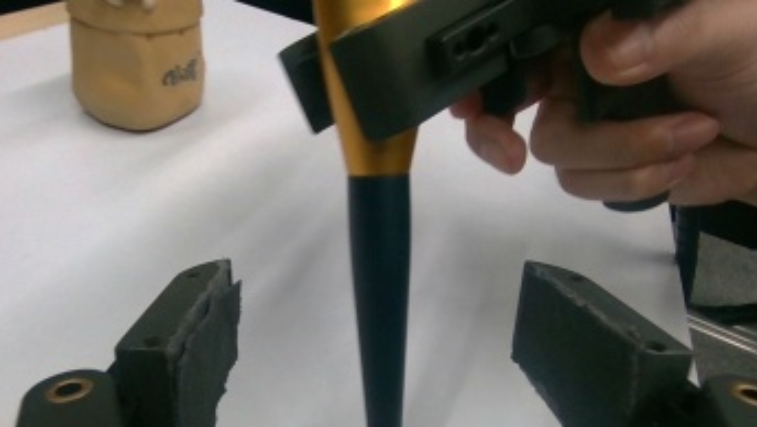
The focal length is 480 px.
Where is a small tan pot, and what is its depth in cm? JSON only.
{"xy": [135, 60], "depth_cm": 27.2}
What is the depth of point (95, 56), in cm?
27.1
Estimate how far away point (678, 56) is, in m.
0.13
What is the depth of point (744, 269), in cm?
130.8
